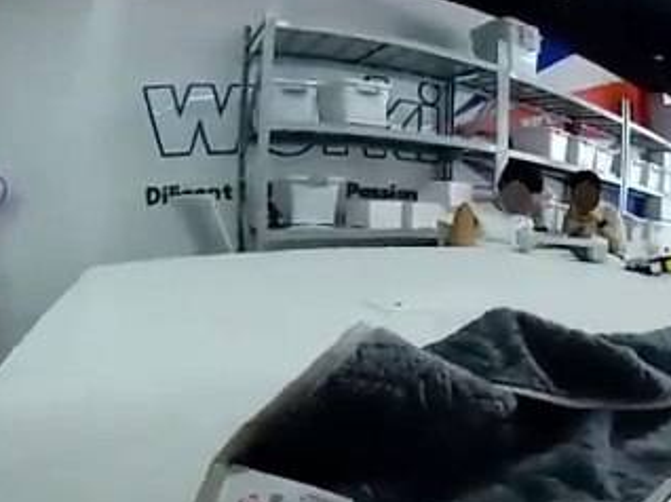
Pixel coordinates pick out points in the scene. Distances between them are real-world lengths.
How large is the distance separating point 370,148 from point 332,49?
0.768 m

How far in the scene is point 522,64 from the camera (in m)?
2.713

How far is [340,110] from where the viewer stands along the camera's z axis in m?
2.233

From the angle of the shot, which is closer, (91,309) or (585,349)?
(585,349)

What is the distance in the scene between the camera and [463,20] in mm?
3136

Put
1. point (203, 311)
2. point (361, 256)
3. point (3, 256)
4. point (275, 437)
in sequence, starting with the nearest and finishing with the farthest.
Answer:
point (275, 437)
point (203, 311)
point (361, 256)
point (3, 256)

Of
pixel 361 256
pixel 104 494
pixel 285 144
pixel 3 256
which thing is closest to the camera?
pixel 104 494

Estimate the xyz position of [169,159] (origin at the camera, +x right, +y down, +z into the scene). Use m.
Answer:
(-0.982, -0.582, 2.513)

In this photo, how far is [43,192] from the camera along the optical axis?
7.002 feet

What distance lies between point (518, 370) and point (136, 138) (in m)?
2.643

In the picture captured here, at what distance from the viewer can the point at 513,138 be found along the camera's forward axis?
126.50 inches

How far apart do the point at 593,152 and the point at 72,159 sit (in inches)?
145.15

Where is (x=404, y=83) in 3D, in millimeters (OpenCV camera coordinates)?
(460, -1226, 3032)

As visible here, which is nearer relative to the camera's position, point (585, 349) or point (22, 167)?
point (585, 349)

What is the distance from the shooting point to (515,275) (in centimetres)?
85.2

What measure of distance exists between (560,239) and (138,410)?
1302 mm

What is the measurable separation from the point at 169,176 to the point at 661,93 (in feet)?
17.383

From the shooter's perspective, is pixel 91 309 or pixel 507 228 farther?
pixel 507 228

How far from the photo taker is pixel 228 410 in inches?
11.33

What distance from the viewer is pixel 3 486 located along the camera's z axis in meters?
0.178

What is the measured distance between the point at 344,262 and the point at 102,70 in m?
2.179

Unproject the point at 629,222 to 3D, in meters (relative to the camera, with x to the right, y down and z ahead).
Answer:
(2.700, -0.406, 3.511)

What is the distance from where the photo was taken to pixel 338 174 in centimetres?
294.4
